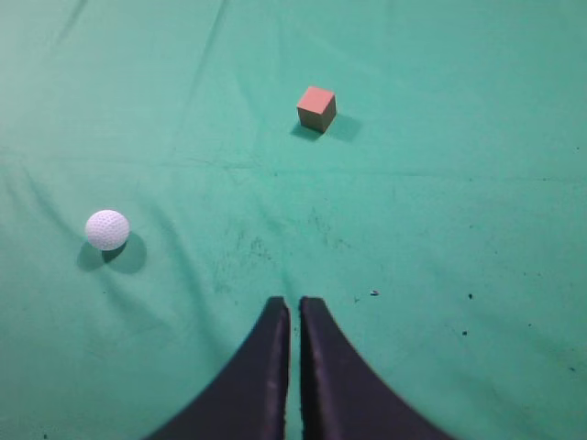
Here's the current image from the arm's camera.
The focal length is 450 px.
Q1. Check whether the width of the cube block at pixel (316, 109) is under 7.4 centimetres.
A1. Yes.

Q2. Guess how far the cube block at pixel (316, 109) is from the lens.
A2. 0.461 metres.

